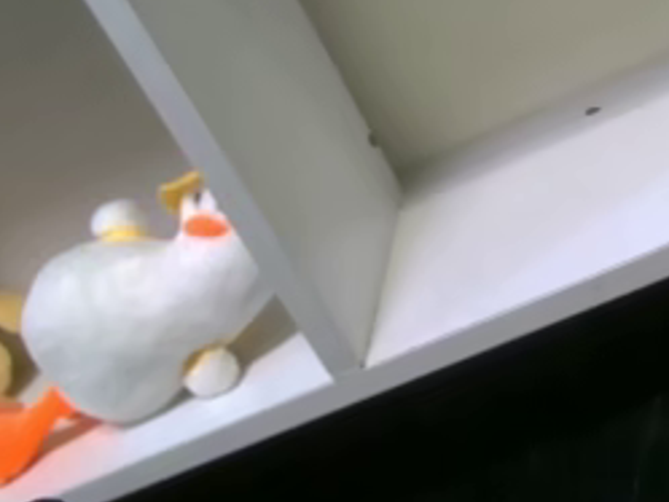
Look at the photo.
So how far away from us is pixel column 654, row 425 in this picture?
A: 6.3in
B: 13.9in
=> B
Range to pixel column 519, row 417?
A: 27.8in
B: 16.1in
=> B
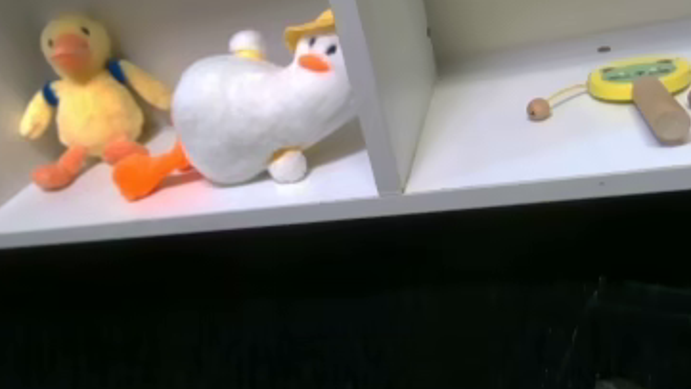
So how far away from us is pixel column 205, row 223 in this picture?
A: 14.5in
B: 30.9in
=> A
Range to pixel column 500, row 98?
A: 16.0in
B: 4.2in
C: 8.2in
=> A
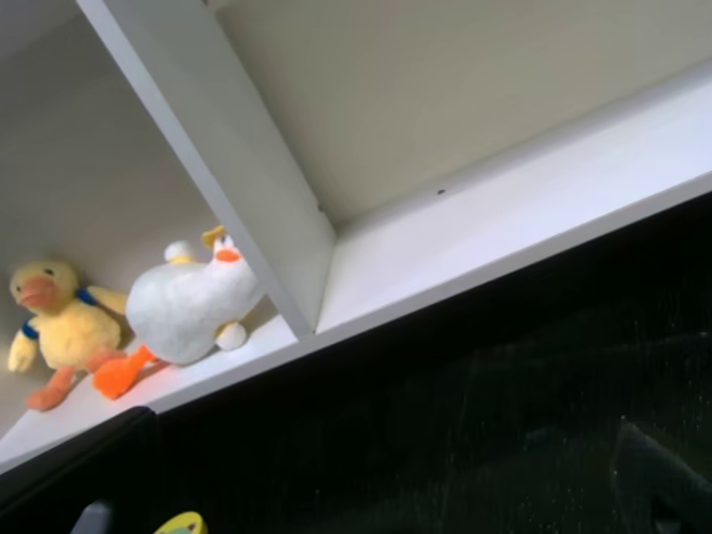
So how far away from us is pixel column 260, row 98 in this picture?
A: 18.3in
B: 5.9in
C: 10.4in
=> A
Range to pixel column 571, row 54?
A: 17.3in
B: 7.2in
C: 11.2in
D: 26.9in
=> A
